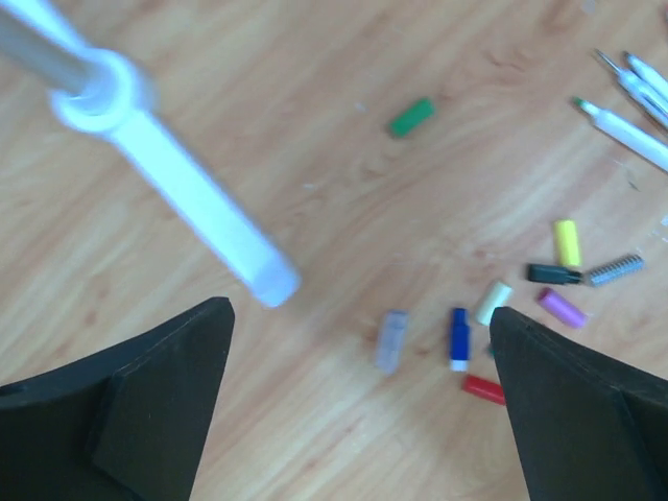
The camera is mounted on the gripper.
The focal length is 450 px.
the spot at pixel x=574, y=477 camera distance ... 8.7 cm
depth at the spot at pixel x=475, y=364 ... 30.3 cm
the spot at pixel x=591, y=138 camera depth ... 29.0 cm
